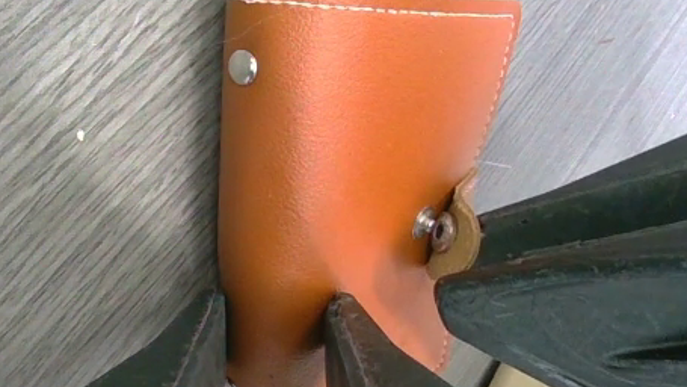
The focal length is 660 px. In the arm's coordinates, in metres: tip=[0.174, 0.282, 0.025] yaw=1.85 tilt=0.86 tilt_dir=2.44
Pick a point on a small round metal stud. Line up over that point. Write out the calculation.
Small round metal stud: pixel (242, 67)
Spot straight below the gripper: (271, 306)
Gap right in the picture ≈ -0.005 m
Gap up in the picture ≈ 0.055 m
Picture right, in the arm's axes = (cos(yaw), sin(yaw)) = (cos(1.85), sin(1.85)) = (-0.276, 0.961)
Picture up, in the arm's axes = (-sin(yaw), cos(yaw)) = (-0.961, -0.276)
Move = gap right × picture right + gap up × picture up = -0.005 × (-0.276, 0.961) + 0.055 × (-0.961, -0.276) = (-0.051, -0.020) m
Goal = tip + move = (0.174, 0.282) + (-0.051, -0.020) = (0.123, 0.262) m
Length of the move = √((-0.051)² + (-0.020)²) = 0.055 m
Already lined up (within 0.02 m)? 0.055 ≥ 0.02, so no
